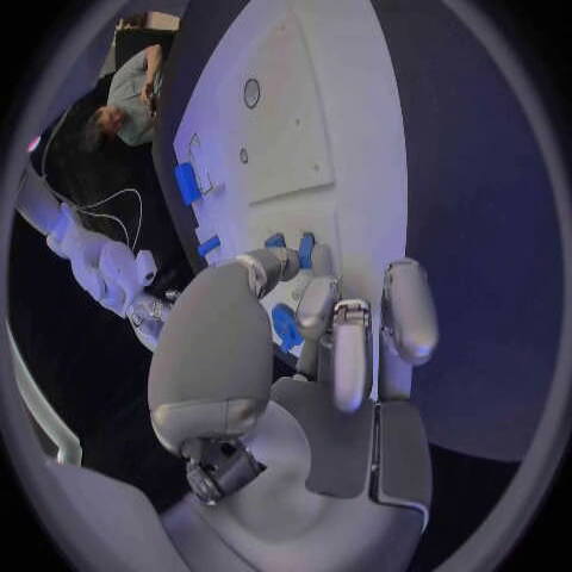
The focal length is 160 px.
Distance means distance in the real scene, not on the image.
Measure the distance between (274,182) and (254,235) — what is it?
2.77 inches

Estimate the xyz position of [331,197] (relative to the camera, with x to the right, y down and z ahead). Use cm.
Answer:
(3.3, -5.4, 11.4)

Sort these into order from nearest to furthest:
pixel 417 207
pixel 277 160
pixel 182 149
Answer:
pixel 417 207, pixel 277 160, pixel 182 149

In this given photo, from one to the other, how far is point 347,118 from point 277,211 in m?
0.093

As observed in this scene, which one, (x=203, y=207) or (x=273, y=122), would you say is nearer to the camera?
(x=273, y=122)

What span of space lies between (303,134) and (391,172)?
6.4cm

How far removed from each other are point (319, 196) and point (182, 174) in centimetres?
24.8

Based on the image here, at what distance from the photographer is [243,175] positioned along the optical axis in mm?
155

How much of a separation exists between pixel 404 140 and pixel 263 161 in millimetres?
112

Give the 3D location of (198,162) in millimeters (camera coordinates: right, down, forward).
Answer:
(-138, -152, 199)

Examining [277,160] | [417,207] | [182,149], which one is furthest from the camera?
[182,149]

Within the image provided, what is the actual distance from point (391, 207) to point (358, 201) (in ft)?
0.078

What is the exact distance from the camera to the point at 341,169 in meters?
0.099

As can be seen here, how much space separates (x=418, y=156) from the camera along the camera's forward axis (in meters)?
0.064

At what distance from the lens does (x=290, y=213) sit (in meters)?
0.140

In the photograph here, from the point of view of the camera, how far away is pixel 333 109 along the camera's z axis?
0.263 ft

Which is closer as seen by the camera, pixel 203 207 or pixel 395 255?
pixel 395 255

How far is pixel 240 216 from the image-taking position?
0.198 metres

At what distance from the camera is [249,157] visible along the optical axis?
137 mm

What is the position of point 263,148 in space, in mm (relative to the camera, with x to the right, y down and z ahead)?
(-21, -97, 123)

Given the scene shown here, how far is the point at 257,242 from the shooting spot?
193mm

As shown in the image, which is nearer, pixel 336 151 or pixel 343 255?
pixel 336 151

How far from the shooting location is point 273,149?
117 mm
